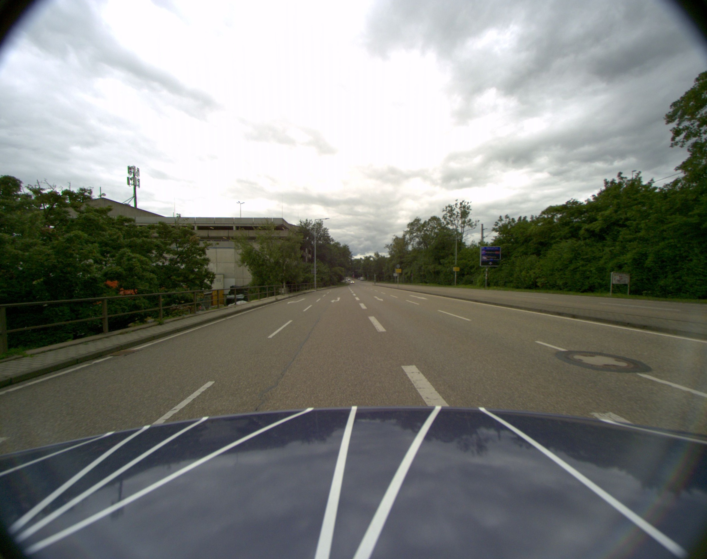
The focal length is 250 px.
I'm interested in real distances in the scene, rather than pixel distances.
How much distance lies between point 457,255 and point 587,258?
24.1m

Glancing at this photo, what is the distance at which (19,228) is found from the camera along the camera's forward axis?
6.59 m

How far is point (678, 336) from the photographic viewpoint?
5.86 m

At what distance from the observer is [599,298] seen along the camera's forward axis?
1549 centimetres

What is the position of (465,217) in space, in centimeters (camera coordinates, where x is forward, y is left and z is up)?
(4466, -1992, 1154)

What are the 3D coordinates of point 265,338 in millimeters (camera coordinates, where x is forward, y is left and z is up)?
(7440, 2689, -1682)

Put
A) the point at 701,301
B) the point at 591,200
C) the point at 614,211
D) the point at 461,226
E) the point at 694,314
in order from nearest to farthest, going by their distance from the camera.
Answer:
1. the point at 694,314
2. the point at 701,301
3. the point at 614,211
4. the point at 591,200
5. the point at 461,226

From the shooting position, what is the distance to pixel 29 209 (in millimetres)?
7072

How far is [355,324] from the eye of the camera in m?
9.11

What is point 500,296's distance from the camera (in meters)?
18.3

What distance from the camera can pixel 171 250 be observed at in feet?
43.2

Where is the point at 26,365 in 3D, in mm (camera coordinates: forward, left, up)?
(4815, 6366, -1611)

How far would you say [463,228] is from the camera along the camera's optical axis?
145 feet

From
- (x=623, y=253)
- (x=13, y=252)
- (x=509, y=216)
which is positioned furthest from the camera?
(x=509, y=216)

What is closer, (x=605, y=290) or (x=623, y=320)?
(x=623, y=320)

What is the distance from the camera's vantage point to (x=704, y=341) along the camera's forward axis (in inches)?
212

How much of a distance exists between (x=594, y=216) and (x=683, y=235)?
847 centimetres

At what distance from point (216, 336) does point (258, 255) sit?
66.1ft

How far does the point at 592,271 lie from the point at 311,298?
73.3 feet

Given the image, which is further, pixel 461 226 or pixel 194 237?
pixel 461 226

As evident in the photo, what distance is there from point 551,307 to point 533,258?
16.2m

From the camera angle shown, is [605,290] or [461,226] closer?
[605,290]

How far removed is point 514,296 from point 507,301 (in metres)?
5.65
